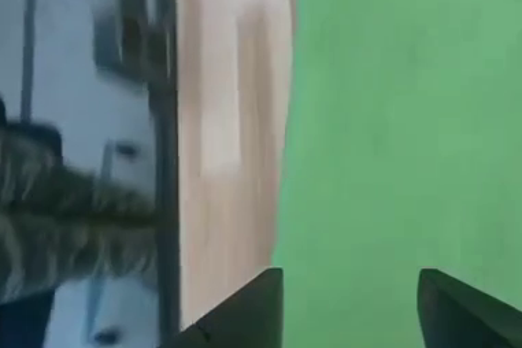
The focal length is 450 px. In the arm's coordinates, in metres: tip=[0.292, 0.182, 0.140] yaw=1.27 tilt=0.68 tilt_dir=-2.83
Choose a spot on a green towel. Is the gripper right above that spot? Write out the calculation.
Green towel: pixel (433, 93)
Spot straight below the gripper: (442, 287)
Gap right in the image: about 0.002 m
Gap up in the image: about 0.107 m
Image right, in the arm's axes = (cos(yaw), sin(yaw)) = (cos(1.27), sin(1.27)) = (0.296, 0.955)
Image up, in the arm's axes = (-sin(yaw), cos(yaw)) = (-0.955, 0.296)
Move = gap right * image right + gap up * image up = 0.002 * (0.296, 0.955) + 0.107 * (-0.955, 0.296) = (-0.102, 0.034) m
Goal = tip + move = (0.292, 0.182) + (-0.102, 0.034) = (0.190, 0.216) m
Distance to move = sqrt((-0.102)^2 + 0.034^2) = 0.108 m
Lined up (within 0.02 m)? 0.108 >= 0.02, so no
